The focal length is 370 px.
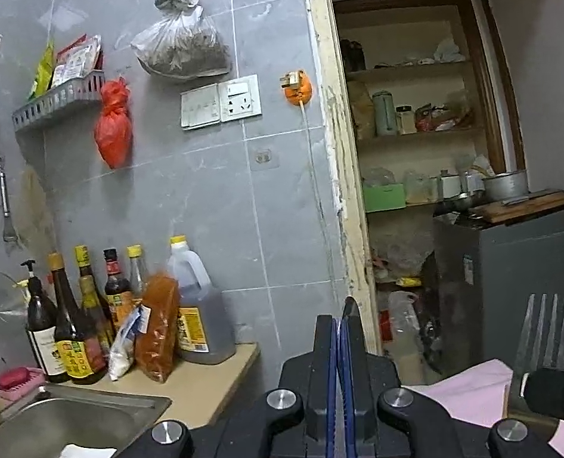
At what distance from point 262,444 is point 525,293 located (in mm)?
1184

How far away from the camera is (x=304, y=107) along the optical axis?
688mm

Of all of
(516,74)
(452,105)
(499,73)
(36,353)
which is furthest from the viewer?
(452,105)

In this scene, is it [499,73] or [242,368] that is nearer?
[242,368]

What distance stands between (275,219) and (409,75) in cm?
160.0

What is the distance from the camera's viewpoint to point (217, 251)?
756mm

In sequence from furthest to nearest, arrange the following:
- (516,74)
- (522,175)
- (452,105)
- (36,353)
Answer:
(452,105), (516,74), (522,175), (36,353)

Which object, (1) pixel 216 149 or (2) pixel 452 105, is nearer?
(1) pixel 216 149

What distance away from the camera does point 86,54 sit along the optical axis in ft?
2.312

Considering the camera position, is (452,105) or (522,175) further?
(452,105)

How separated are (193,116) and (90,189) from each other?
325mm

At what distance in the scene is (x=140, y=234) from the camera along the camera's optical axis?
791mm

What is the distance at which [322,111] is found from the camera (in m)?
0.687

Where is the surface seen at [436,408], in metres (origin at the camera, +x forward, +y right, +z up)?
(0.070, 0.033, -0.041)

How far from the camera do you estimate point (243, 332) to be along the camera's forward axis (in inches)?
30.15

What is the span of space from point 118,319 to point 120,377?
13.9cm

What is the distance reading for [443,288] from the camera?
1.409 m

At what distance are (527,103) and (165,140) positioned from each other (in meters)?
1.558

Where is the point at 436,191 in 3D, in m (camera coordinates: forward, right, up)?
(1.831, 0.817, 0.205)

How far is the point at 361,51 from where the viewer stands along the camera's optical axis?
183.2cm

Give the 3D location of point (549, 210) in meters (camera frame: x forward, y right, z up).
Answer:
(0.941, 0.842, 0.061)

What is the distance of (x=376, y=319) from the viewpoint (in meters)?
0.757

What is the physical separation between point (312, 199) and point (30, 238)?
696 mm
